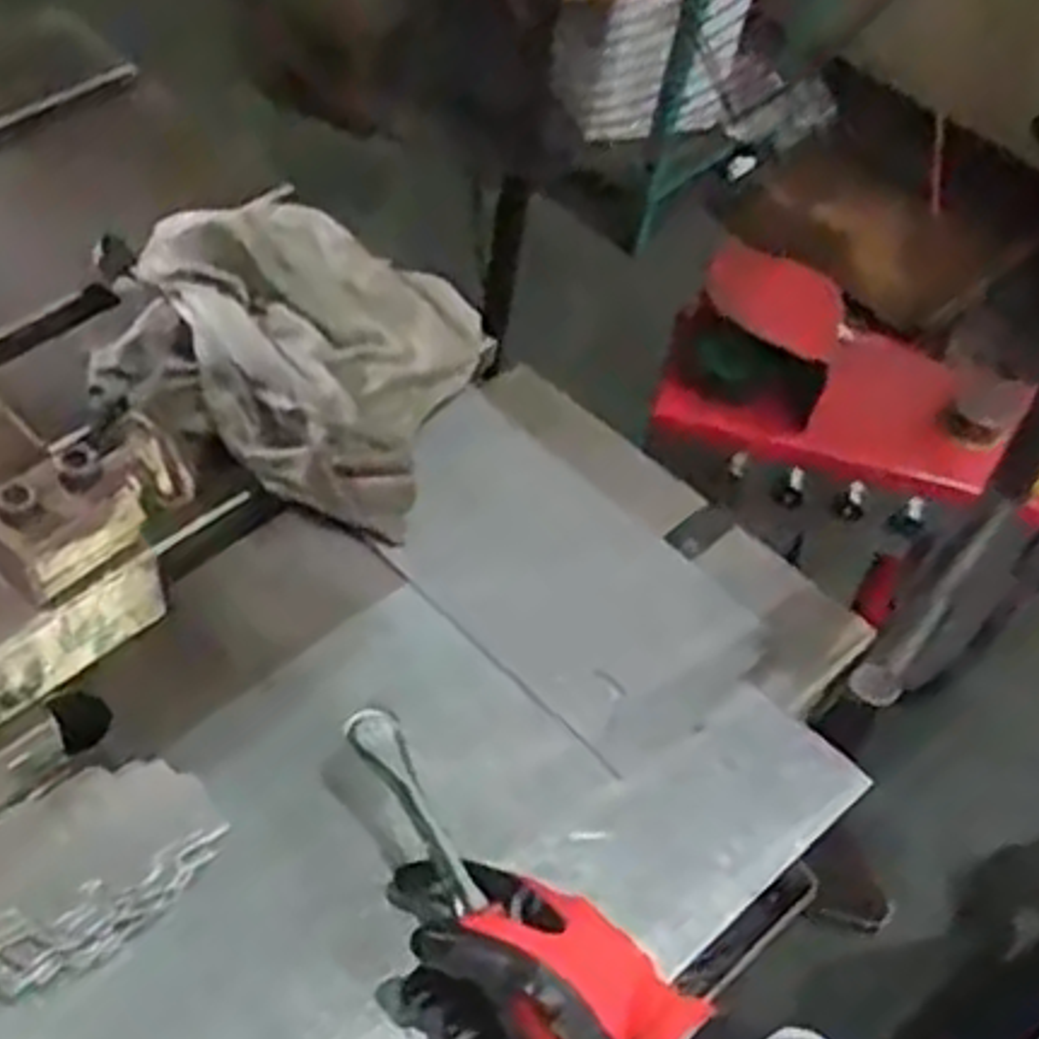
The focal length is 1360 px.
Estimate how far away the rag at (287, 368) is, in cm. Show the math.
Opposite edges: (140, 250), (457, 395)
True size ≈ 20.7 cm
Apparent size = √((457 - 140)² + (395 - 250)²) = 349 px
Depth = focal length · true size / apparent size = 1360 · 20.7 / 349 = 80.7 cm
